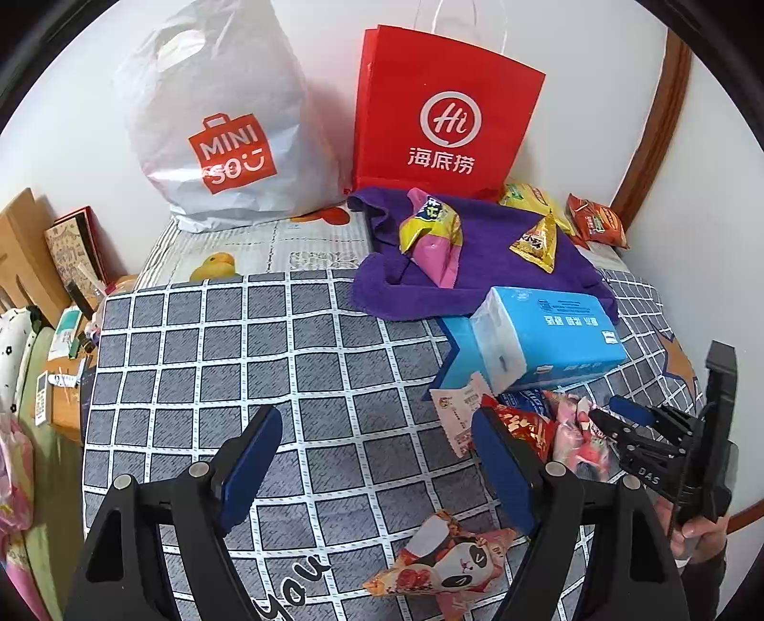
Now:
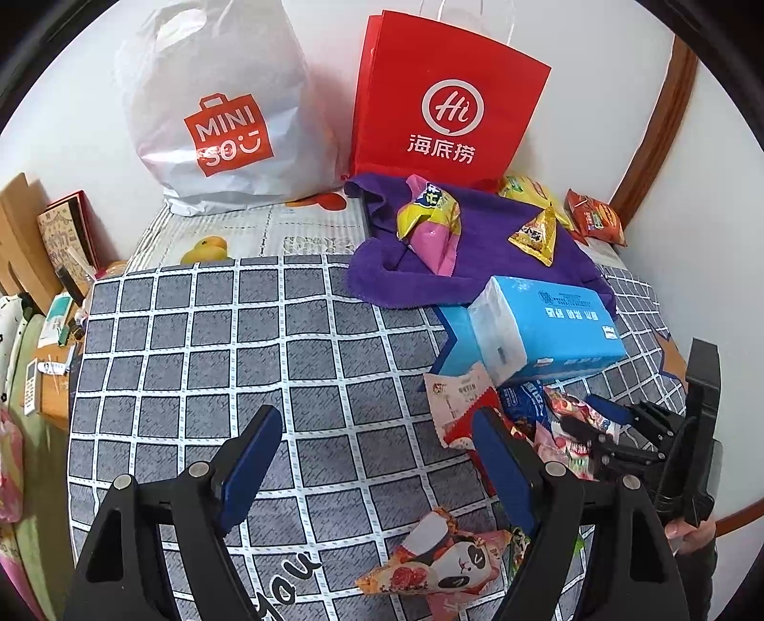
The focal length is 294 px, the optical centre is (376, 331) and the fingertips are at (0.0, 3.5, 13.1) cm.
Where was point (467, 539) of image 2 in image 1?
[469, 539]
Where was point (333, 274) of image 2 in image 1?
[338, 289]
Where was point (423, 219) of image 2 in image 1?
[424, 233]
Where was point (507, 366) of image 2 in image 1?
[508, 374]
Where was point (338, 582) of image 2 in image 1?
[347, 583]
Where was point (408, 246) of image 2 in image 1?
[410, 259]
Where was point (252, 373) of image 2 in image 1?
[263, 385]
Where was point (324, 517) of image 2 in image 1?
[333, 521]
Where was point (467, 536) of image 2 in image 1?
[469, 536]
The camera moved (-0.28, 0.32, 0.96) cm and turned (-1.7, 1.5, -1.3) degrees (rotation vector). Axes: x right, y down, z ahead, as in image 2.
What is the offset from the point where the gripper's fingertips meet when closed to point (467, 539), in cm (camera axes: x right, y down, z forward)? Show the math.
In image 1: (469, 539)
Lens distortion: large, but it has little effect on this depth
With the camera's turn undone = (469, 539) rotated by (1.7, -1.5, 1.3) degrees = (454, 527)
Parallax in x = 454 - 467 = -13 px
Pixels from centre = 454 - 376 = 78 px
Depth = (focal length * move right - pixels from centre * move ahead) / parallax = (294 * (-0.28) - 78 * 0.96) / (-13) = (-82.32 - 74.88) / (-13) = -157.2 / (-13) = 12.1 cm
Right of the camera ≈ 4.8 cm
Down from the camera ≈ 11.0 cm
Offset = (right, down, depth) - fingertips = (4.8, 11.0, 12.1) - (0.0, 3.5, 13.1) = (4.8, 7.5, -1.0) cm
If I closed now, would that point be between the fingertips? no
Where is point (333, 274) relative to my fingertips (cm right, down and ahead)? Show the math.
In image 1: (338, 289)
Lens distortion: small
With the camera's turn undone = (338, 289) rotated by (1.7, -1.5, 1.3) degrees = (331, 279)
Parallax in y = 279 - 274 = 5 px, too small to triangulate
Depth ≈ 27.2 cm
Right of the camera = (x - centre x) * depth / focal length = (333 - 376) * 27.2 / 294 = -4.0 cm
Down from the camera = (y - centre y) * depth / focal length = (274 - 331) * 27.2 / 294 = -5.3 cm
Offset = (right, down, depth) - fingertips = (-4.0, -5.3, 27.2) - (0.0, 3.5, 13.1) = (-4.0, -8.8, 14.1) cm
If I closed now, would that point be between the fingertips? no
